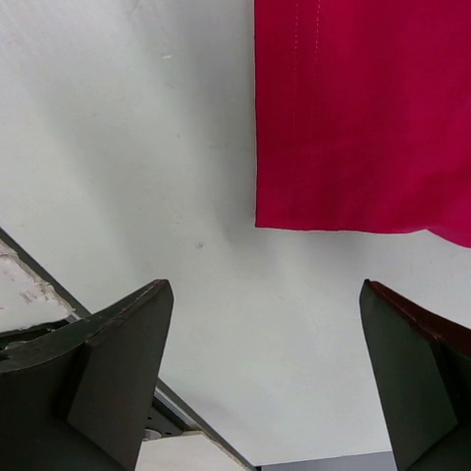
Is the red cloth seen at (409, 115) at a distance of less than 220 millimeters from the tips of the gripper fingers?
yep
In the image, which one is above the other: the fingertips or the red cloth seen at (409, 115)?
the red cloth seen at (409, 115)
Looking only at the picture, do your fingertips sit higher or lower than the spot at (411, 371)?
higher
